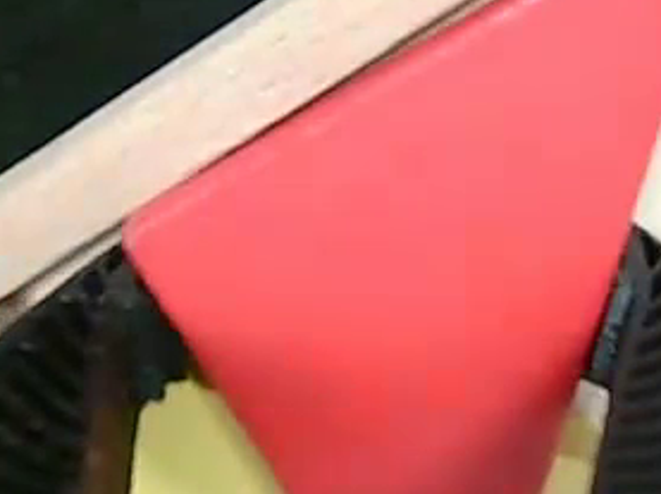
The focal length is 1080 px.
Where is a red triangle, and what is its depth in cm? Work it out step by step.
Pixel: (385, 278)
Opposite edges: (202, 174), (602, 304)
Span in pixels = √((602 - 202)² + (304 - 174)²) = 421 px
Real span ≈ 4.6 cm
Depth = focal length · real span / span in pixels = 1080 · 4.6 / 421 = 11.8 cm
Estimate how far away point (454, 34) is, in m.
0.11
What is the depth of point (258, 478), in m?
0.14
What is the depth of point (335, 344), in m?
0.12
